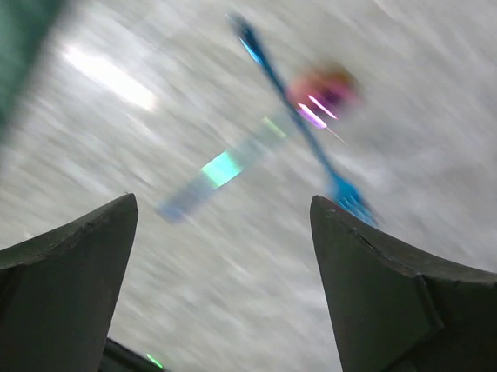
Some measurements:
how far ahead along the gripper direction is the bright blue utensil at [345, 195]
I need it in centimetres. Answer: About 8.9 cm.
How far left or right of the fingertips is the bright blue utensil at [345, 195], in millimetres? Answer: 103 mm to the right to line up with the bright blue utensil at [345, 195].
